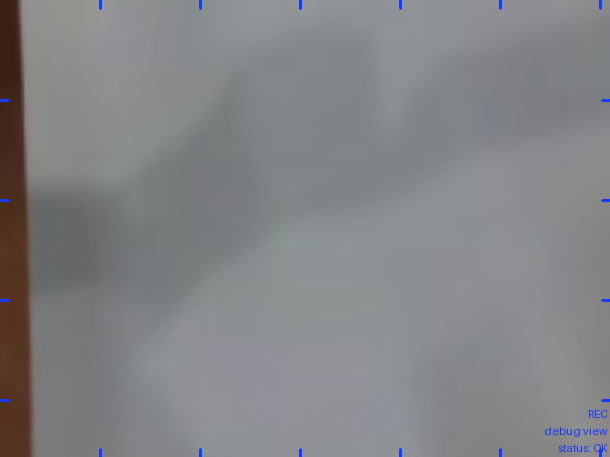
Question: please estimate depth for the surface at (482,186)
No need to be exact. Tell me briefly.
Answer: Looks like 40 cm.

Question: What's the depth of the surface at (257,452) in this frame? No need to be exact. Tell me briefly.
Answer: Roughly 36 cm from the viewpoint.

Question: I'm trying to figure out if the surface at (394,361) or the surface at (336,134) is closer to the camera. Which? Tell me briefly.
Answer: I'd say the surface at (394,361).

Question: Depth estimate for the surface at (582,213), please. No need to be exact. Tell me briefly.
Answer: 39 cm or so.

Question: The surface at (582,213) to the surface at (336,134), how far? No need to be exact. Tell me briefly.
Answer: Around 13 cm.

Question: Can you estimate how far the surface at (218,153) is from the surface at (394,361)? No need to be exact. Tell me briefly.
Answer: Straight line: 15 cm.

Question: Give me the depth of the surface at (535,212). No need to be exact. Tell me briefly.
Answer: Its depth is about 39 cm.

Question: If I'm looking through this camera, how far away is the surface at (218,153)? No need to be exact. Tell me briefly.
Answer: Maybe 45 cm.

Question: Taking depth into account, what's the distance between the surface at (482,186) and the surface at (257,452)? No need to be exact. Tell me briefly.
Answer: It comes to 16 cm.

